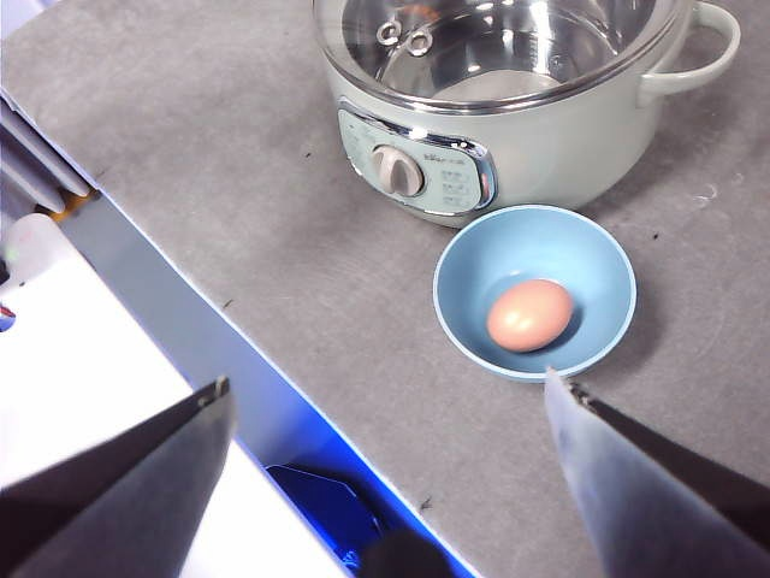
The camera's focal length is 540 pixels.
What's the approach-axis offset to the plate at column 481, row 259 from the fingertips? About 9.4 in along the axis.
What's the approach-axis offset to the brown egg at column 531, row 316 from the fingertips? About 7.6 in along the axis.
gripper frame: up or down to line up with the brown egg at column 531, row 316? The gripper should go down.
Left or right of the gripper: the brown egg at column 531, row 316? Right, that's it.
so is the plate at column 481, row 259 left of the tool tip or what No.
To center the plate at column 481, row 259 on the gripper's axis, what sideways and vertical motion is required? You'd move 2.4 in right and 1.8 in down.
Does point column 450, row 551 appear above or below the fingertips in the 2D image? Point column 450, row 551 appears below the fingertips in the 2D image.
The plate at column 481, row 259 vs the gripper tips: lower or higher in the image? The plate at column 481, row 259 is higher in the image.
